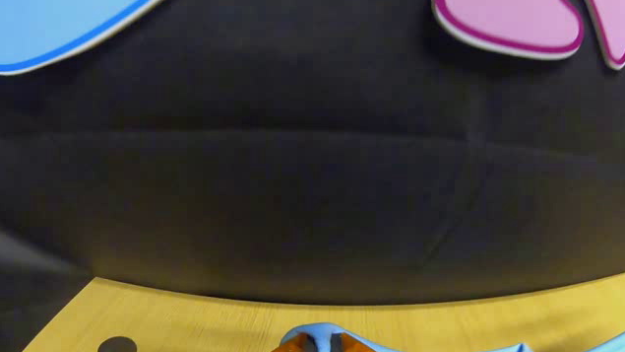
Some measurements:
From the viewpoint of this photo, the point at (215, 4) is 0.17 metres away.
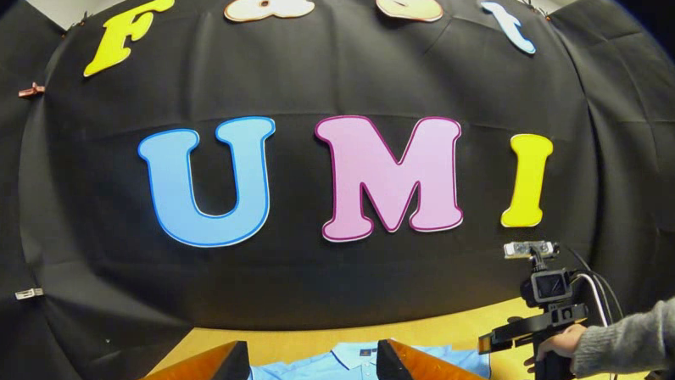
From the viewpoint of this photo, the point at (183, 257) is 0.58 metres away.
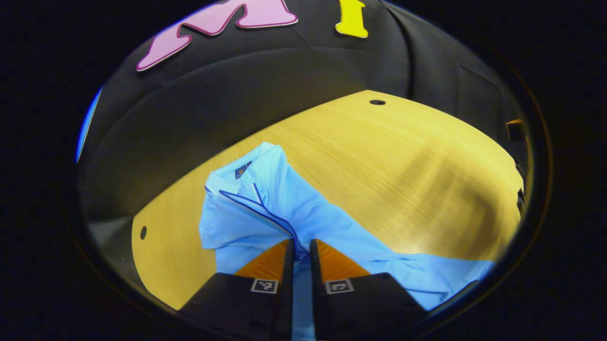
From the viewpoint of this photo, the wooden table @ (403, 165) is 0.19 metres away.
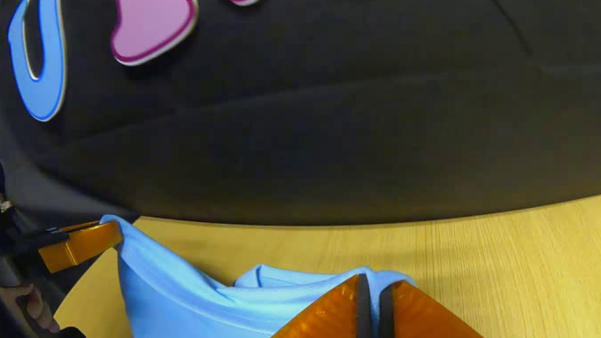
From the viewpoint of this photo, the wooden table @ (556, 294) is 0.16 metres away.
